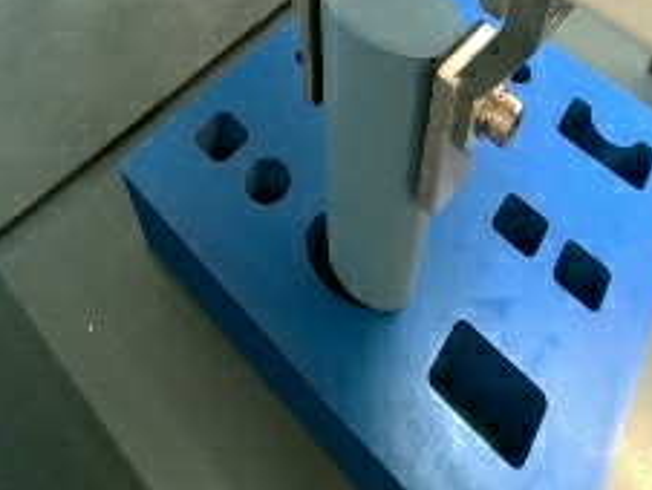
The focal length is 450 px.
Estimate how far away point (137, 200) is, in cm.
22.6
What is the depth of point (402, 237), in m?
0.156
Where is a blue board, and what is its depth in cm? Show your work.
Position in the image: (483, 416)
Opposite edges: (299, 413), (650, 110)
Size in pixels = √((650 − 299)² + (413 − 110)²) = 464 px
Physical size ≈ 24.5 cm
Depth = focal length × physical size ÷ size in pixels = 450 × 24.5 ÷ 464 = 23.8 cm
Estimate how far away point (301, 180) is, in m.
0.225
